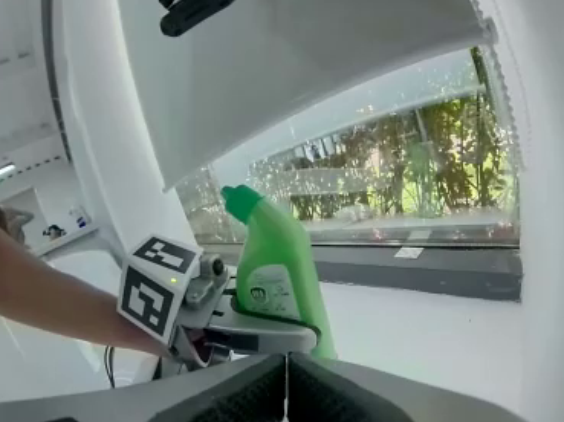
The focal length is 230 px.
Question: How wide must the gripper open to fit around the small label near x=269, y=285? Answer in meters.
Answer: 0.041 meters

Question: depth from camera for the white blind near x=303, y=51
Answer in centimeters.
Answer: 22.2 centimeters

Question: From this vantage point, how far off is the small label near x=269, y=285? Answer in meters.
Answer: 0.203 meters

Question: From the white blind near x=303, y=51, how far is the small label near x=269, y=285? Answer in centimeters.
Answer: 25.9 centimeters

